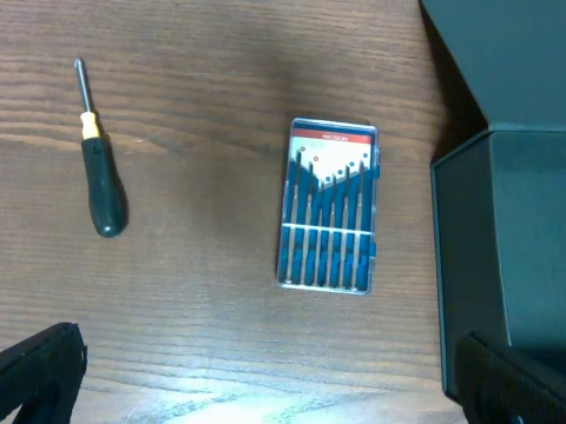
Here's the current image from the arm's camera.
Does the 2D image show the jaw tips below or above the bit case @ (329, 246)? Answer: below
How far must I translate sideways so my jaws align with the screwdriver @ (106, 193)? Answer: left: 12.1cm
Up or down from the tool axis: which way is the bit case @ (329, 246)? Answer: down
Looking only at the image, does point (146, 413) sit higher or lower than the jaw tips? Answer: lower
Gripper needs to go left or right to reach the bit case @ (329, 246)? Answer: right
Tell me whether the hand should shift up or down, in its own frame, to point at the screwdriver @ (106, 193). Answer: down
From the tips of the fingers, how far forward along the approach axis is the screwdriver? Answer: 18.6cm
